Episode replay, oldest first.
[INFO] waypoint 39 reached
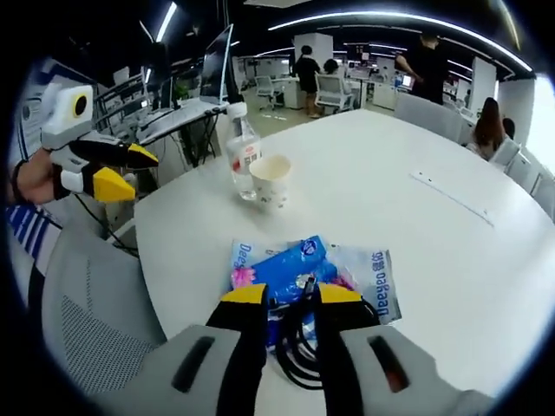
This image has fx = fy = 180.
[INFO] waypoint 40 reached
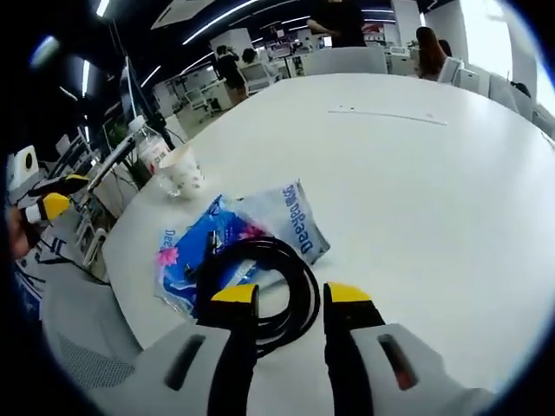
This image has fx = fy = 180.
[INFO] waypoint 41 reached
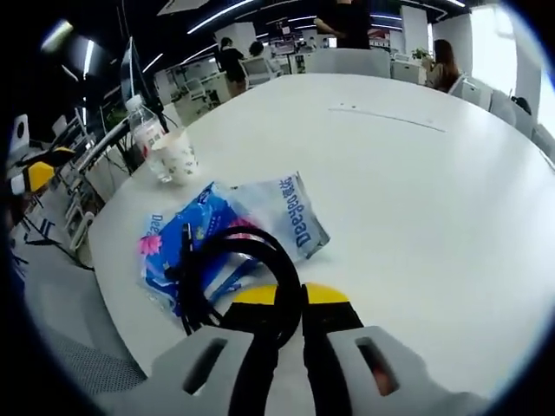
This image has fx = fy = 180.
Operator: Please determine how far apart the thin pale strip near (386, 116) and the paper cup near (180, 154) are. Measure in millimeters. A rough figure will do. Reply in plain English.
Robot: I'd say 414 mm.
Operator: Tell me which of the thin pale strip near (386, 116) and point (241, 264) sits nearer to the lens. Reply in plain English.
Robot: I'd say point (241, 264).
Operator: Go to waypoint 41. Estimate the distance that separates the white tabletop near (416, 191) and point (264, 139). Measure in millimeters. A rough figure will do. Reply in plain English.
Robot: roughly 266 mm
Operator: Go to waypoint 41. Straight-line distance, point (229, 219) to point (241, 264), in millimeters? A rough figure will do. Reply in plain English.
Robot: About 46 mm.
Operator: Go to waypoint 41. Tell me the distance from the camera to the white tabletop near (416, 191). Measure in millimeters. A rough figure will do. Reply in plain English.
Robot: The white tabletop near (416, 191) sits about 185 mm away.
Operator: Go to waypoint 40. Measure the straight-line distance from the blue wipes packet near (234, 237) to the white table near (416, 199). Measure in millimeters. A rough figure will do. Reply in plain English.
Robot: ~213 mm
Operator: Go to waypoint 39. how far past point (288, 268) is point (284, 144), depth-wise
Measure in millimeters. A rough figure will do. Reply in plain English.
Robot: Approximately 328 mm.
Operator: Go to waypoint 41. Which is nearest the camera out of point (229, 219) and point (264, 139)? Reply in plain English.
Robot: Closer: point (229, 219)
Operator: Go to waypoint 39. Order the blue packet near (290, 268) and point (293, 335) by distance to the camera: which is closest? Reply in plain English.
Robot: Point (293, 335) is closer.
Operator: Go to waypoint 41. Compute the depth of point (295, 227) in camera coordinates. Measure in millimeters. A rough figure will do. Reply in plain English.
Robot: The camera is 162 mm from point (295, 227).
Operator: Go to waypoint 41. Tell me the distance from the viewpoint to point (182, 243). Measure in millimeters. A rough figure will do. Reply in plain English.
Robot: 163 mm or so.
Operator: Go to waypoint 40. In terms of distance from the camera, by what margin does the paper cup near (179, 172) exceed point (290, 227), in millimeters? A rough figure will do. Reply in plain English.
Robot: Approximately 65 mm.
